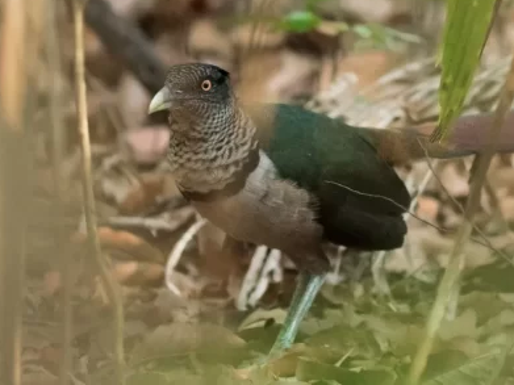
In this picture, how far from the camera is point (509, 174)? The depth is 1.343m.
How far away from the viewer does point (343, 164) sit? Approximately 1.095m.
is the camera less than 0.6m away from the bird
(yes/no) No
How far does the camera sit from point (513, 226)? Roughly 1.258m.
In this picture, how far from the camera is point (296, 204)? It's 1.073m away.
